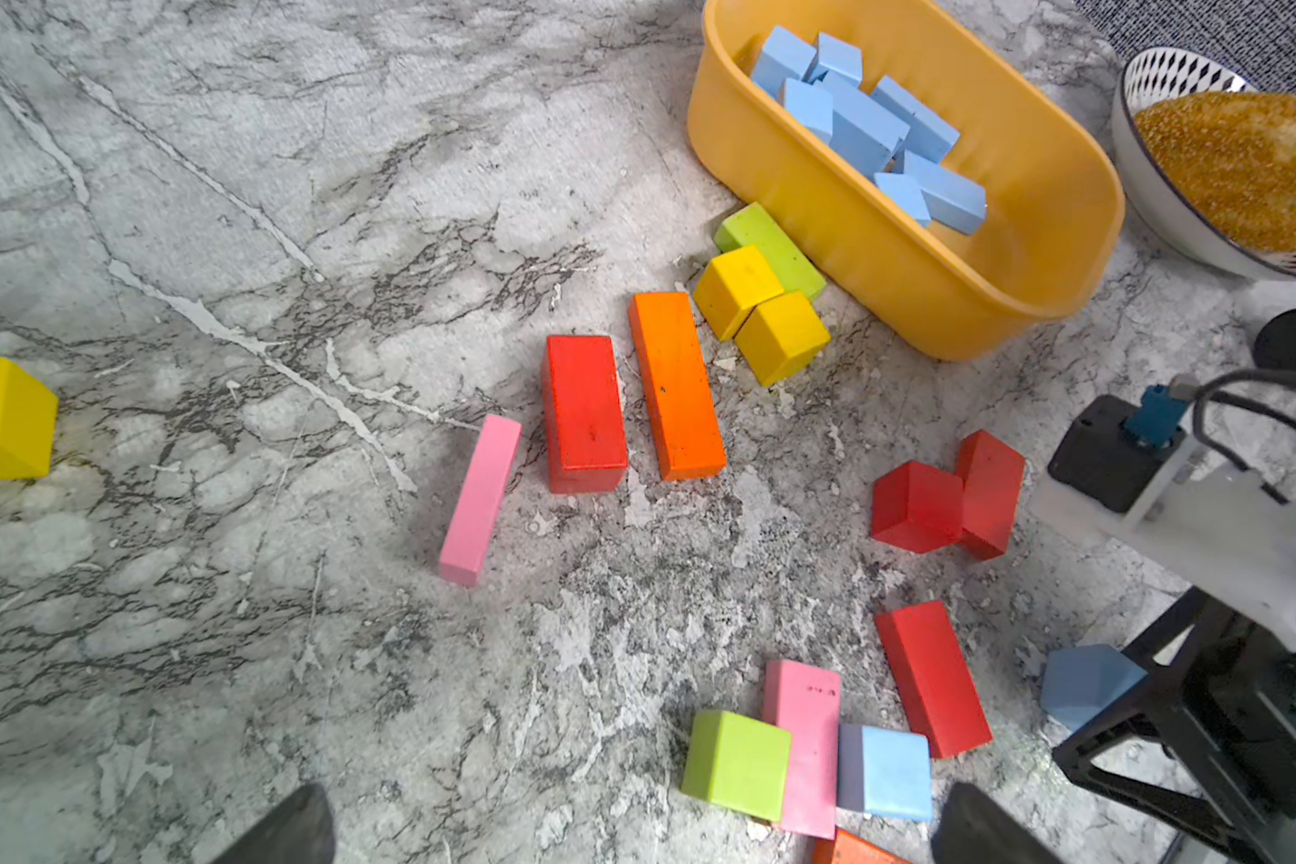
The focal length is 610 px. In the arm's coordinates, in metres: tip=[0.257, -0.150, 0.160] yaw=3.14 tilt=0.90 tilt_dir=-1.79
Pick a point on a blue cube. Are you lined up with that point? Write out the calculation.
Blue cube: pixel (881, 761)
Where the gripper would land if lowered vertically: (521, 771)
Error right in the image ≈ 0.131 m
Error up in the image ≈ 0.003 m
Image right, in the arm's axes = (cos(yaw), sin(yaw)) = (cos(3.14), sin(3.14)) = (-1.000, 0.002)
Image up, in the arm's axes = (-sin(yaw), cos(yaw)) = (-0.002, -1.000)
Move = error right × image right + error up × image up = 0.131 × (-1.000, 0.002) + 0.003 × (-0.002, -1.000) = (-0.131, -0.003) m
Goal = tip + move = (0.257, -0.150) + (-0.131, -0.003) = (0.126, -0.153) m
Distance to move = √((-0.131)² + (-0.003)²) = 0.131 m
Lined up (within 0.02 m)? 0.131 ≥ 0.02, so no
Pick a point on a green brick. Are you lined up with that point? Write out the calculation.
Green brick: pixel (735, 768)
Where the gripper would land if lowered vertically: (521, 771)
Error right in the image ≈ 0.072 m
Error up in the image ≈ 0.002 m
Image right, in the arm's axes = (cos(yaw), sin(yaw)) = (cos(3.14), sin(3.14)) = (-1.000, 0.002)
Image up, in the arm's axes = (-sin(yaw), cos(yaw)) = (-0.002, -1.000)
Move = error right × image right + error up × image up = 0.072 × (-1.000, 0.002) + 0.002 × (-0.002, -1.000) = (-0.072, -0.002) m
Goal = tip + move = (0.257, -0.150) + (-0.072, -0.002) = (0.185, -0.152) m
Distance to move = √((-0.072)² + (-0.002)²) = 0.072 m
Lined up (within 0.02 m)? 0.072 ≥ 0.02, so no
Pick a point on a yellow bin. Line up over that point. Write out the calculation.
Yellow bin: pixel (954, 289)
Where the gripper would land if lowered vertically: (521, 771)
Error right in the image ≈ 0.190 m
Error up in the image ≈ 0.198 m
Image right, in the arm's axes = (cos(yaw), sin(yaw)) = (cos(3.14), sin(3.14)) = (-1.000, 0.002)
Image up, in the arm's axes = (-sin(yaw), cos(yaw)) = (-0.002, -1.000)
Move = error right × image right + error up × image up = 0.190 × (-1.000, 0.002) + 0.198 × (-0.002, -1.000) = (-0.190, -0.198) m
Goal = tip + move = (0.257, -0.150) + (-0.190, -0.198) = (0.067, -0.348) m
Distance to move = √((-0.190)² + (-0.198)²) = 0.274 m
Lined up before moving (within 0.02 m)? 0.274 ≥ 0.02, so no
